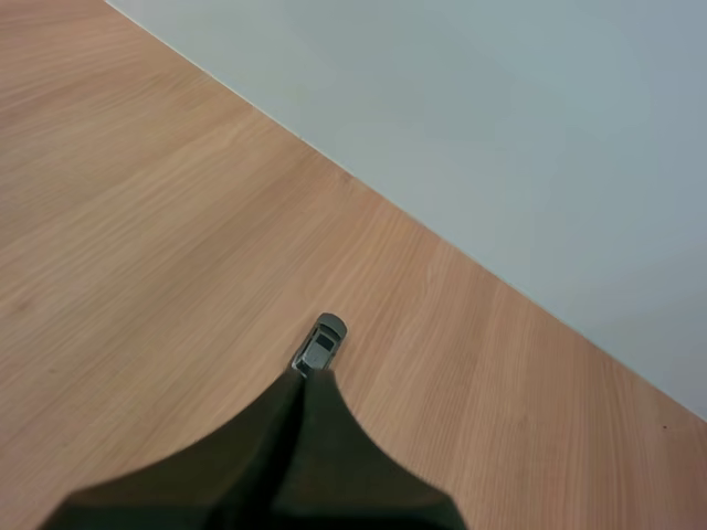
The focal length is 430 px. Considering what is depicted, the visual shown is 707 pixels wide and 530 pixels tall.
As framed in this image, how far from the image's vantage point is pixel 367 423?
1.059 feet

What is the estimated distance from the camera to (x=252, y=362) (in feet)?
1.025

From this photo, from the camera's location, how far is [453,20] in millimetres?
361

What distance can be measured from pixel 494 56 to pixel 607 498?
0.402m

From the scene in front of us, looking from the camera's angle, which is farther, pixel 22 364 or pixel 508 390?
pixel 508 390

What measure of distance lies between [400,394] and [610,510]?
0.714 feet

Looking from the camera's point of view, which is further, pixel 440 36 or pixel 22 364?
pixel 440 36

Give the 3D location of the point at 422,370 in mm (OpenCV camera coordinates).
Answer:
(58, 89, 375)

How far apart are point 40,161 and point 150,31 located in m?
0.248

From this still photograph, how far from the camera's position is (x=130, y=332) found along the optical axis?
0.288 m

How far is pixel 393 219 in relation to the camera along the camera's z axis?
1.585ft

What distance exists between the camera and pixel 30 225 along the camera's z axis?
0.300 metres

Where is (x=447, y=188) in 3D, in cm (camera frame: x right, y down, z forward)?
(9.9, -8.7, 46.0)

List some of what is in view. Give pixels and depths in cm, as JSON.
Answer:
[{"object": "pale wooden desk", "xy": [155, 221], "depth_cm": 34.7}]

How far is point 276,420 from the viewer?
3.28 inches

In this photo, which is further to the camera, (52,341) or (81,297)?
(81,297)

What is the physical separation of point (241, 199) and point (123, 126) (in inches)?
4.98

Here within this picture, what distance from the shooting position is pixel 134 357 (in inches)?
10.99
